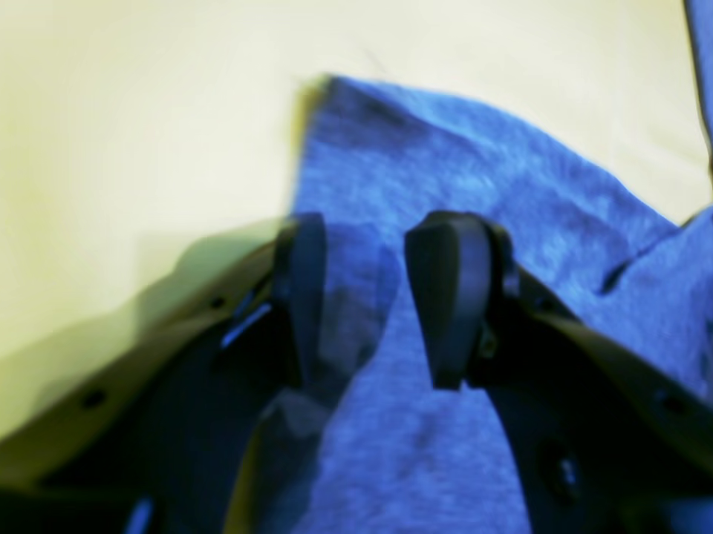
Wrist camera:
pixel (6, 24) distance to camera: 3.7in.
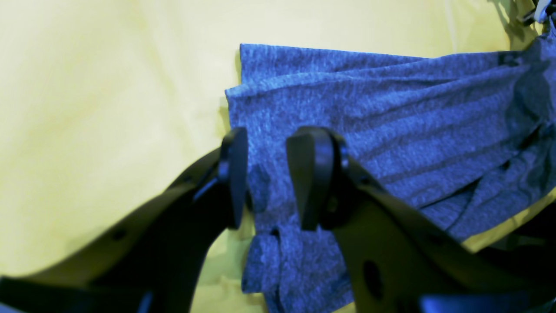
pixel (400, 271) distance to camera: 2.4in.
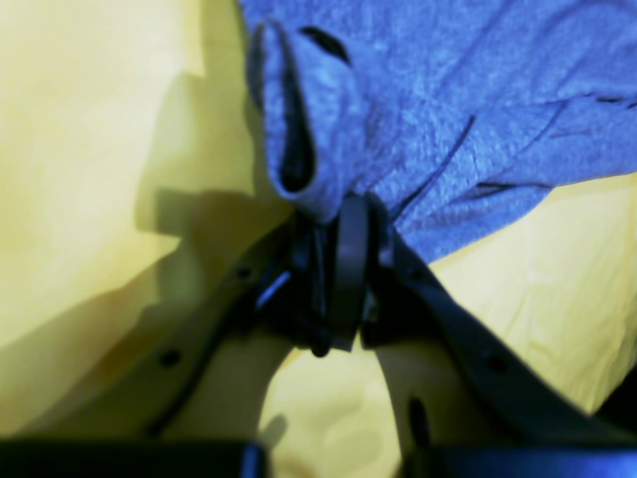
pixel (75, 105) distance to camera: 4.0in.
